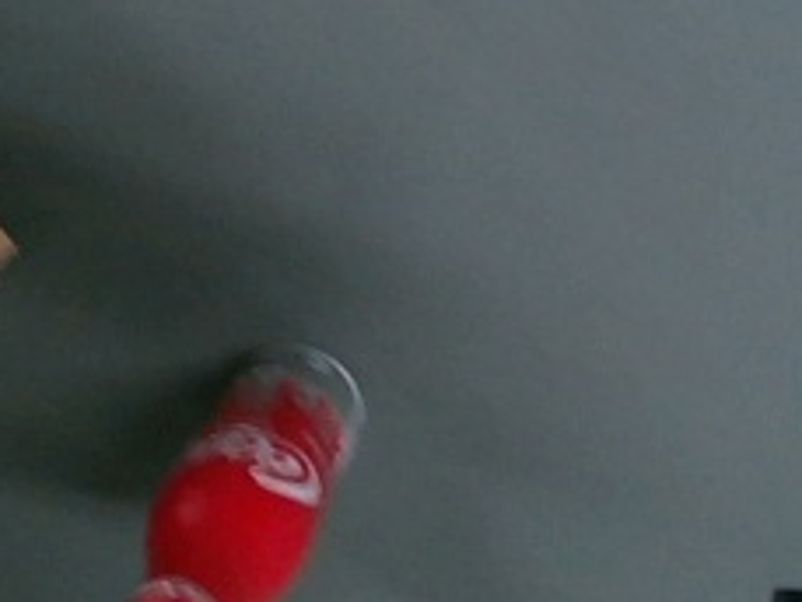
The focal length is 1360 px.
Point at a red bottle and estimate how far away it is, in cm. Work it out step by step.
Position in the image: (243, 495)
Edges: (163, 494), (304, 565)
Apparent size = sqrt((304 - 163)^2 + (565 - 494)^2) = 158 px
True size ≈ 5.0 cm
Depth = focal length * true size / apparent size = 1360 * 5.0 / 158 = 43.0 cm
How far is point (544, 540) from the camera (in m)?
0.549
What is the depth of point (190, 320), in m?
0.543
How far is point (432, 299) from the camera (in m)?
0.533
